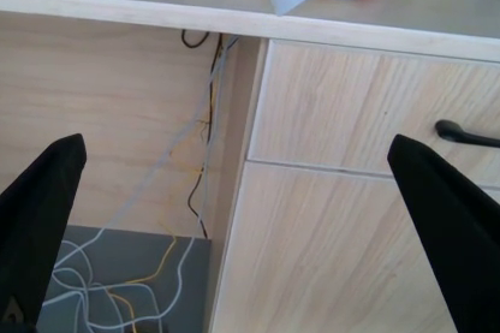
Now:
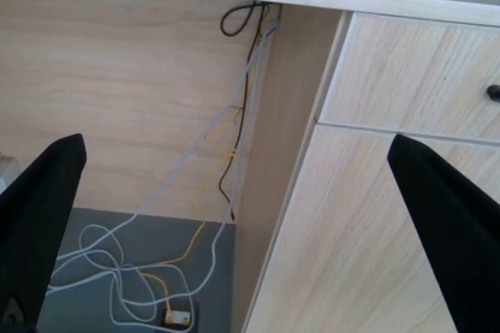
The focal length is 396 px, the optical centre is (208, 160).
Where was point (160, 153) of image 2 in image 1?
[128, 168]
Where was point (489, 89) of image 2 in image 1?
[437, 125]
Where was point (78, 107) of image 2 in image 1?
[39, 121]
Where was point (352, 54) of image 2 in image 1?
[275, 86]
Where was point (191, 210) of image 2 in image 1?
[164, 226]
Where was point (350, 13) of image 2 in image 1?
[267, 39]
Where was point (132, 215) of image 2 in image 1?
[100, 230]
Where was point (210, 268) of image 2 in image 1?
[178, 290]
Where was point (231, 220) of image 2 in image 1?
[204, 237]
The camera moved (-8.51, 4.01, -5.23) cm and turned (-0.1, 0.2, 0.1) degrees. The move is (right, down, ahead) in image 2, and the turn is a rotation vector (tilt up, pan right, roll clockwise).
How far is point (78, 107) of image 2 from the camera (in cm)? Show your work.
Same point in image 1: (39, 121)
Lens distortion: small
With the camera's turn undone = (39, 121) rotated by (0.1, -0.2, -0.1) degrees = (37, 121)
Parallax in x = 37 - 78 = -41 px
Pixels from centre = 37 - 208 = -171 px
Depth = (focal length × move right - pixels from centre × move ahead) / parallax = (396 × (-8.51) - (-171) × (-5.23)) / (-41) = (-3369.96 - 894.33) / (-41) = -4264.29 / (-41) = 104.0 cm
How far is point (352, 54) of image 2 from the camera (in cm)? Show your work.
Same point in image 1: (275, 86)
Lens distortion: small
With the camera's turn undone = (275, 86) rotated by (0.1, -0.2, -0.1) degrees = (273, 85)
Parallax in x = 273 - 352 = -79 px
Pixels from centre = 273 - 208 = 65 px
Depth = (focal length × move right - pixels from centre × move ahead) / parallax = (396 × (-8.51) - 65 × (-5.23)) / (-79) = (-3369.96 - (-339.95)) / (-79) = -3030.01 / (-79) = 38.4 cm
